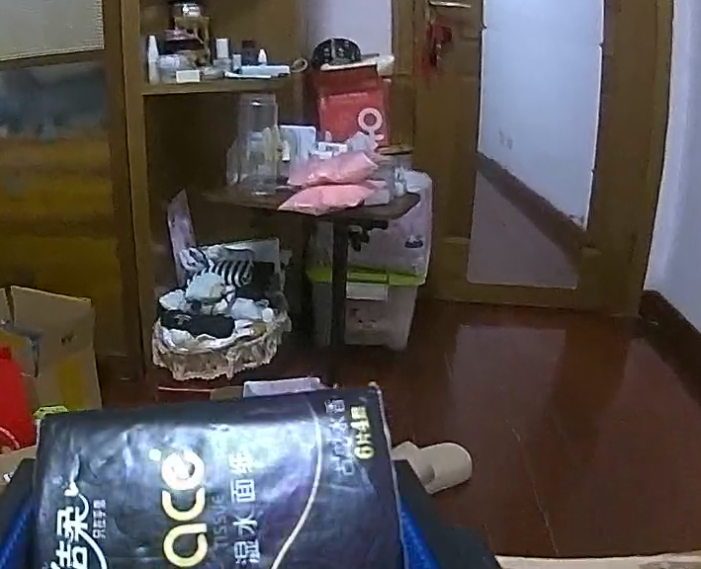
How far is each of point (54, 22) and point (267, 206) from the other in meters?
0.610

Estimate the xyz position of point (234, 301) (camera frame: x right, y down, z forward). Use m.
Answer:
(-0.247, 0.037, 1.290)

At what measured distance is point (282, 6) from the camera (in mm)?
1334

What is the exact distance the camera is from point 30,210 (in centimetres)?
131.3

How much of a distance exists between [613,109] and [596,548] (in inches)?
51.87

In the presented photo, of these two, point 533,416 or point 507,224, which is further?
point 507,224

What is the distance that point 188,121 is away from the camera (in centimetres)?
138.4

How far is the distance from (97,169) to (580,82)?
4.740 feet

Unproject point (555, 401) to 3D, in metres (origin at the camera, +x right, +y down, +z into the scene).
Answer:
(0.541, 0.291, 1.507)

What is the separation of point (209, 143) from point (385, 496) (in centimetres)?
140.3

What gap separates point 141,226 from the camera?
124.5 cm

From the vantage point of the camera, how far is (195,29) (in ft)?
4.230

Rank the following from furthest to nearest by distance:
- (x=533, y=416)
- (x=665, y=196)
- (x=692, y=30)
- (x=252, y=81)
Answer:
(x=665, y=196) > (x=692, y=30) > (x=533, y=416) > (x=252, y=81)

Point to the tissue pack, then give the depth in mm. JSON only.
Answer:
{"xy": [219, 533], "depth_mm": 90}

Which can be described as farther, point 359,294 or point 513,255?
point 513,255

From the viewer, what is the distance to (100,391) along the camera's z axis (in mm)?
1324

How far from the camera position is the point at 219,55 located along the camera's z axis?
134.2 cm

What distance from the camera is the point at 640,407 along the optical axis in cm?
150.4
